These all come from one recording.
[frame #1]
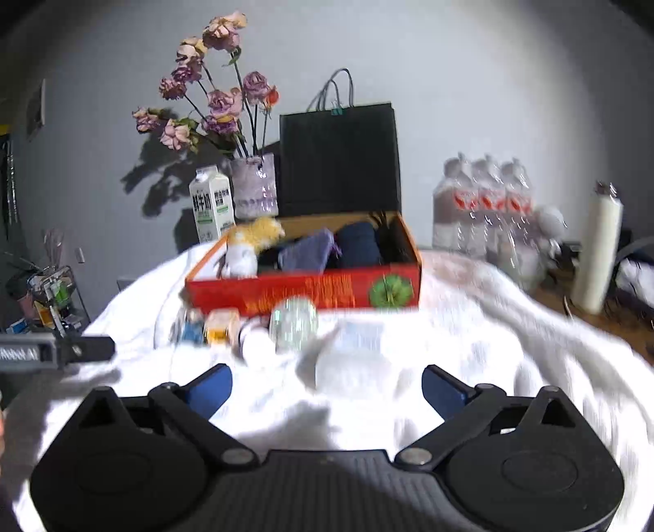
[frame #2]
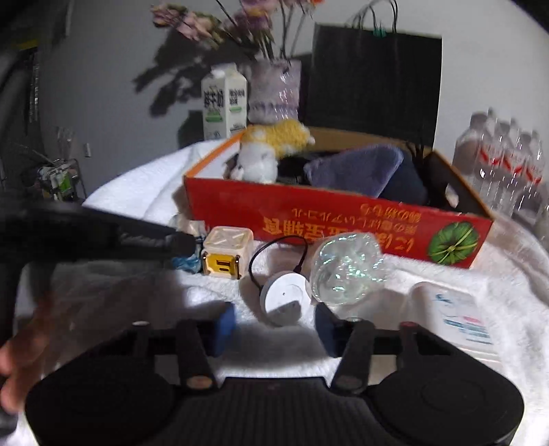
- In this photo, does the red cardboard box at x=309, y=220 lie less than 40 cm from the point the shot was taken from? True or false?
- true
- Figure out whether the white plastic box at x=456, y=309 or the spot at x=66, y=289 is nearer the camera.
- the white plastic box at x=456, y=309
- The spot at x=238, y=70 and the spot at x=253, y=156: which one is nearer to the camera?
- the spot at x=253, y=156
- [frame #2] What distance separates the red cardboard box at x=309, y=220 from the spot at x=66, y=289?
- 24.5 cm
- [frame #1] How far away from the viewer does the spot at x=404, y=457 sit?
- 5.5 cm
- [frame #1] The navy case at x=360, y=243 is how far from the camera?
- 48.9 cm
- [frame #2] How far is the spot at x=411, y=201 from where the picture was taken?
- 27.5 cm
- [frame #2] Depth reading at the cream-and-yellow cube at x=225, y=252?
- 21.4 cm
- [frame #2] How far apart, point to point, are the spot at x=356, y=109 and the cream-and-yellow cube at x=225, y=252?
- 37.6 cm
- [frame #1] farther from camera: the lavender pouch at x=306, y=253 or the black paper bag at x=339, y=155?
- the black paper bag
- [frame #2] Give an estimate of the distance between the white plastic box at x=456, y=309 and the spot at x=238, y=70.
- 70.7 cm
